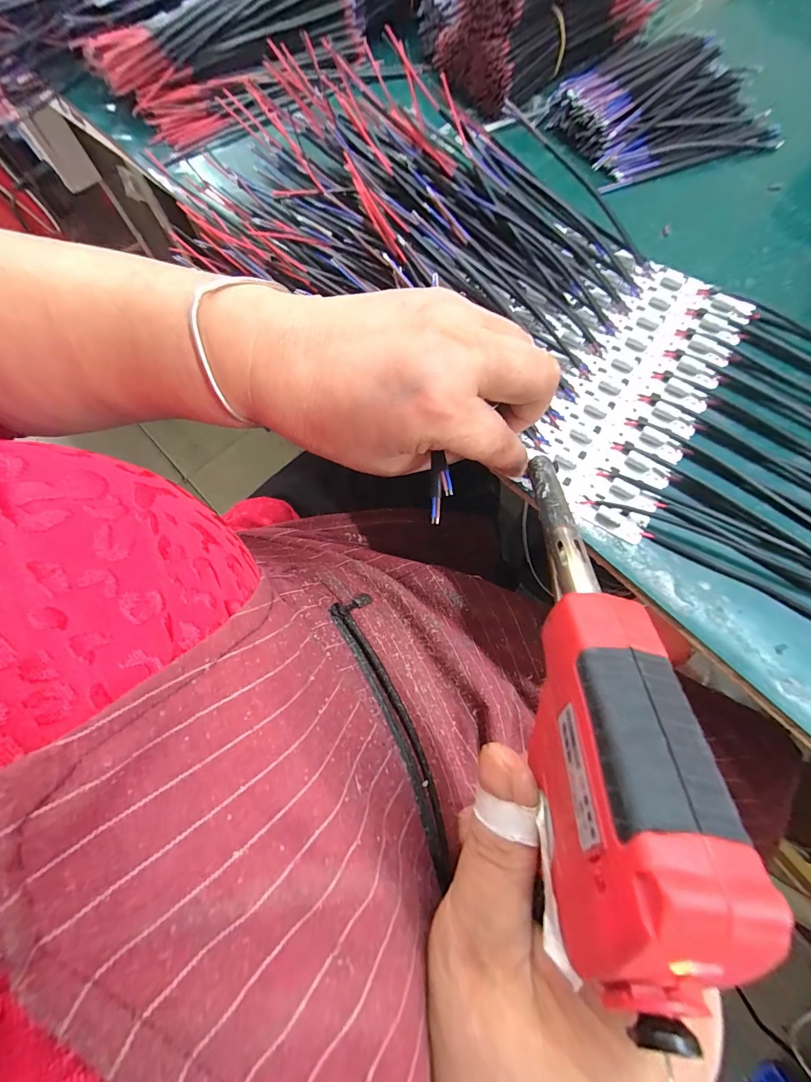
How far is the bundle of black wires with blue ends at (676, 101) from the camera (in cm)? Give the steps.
Edge pixels: (543, 127), (744, 78)
Actual span ≈ 16.0 cm
Apparent span = sqrt((744 - 543)^2 + (127 - 78)^2) = 207 px
Focal length ≈ 400 px
Depth = focal length * actual span / apparent span = 400 * 16.0 / 207 = 30.9 cm
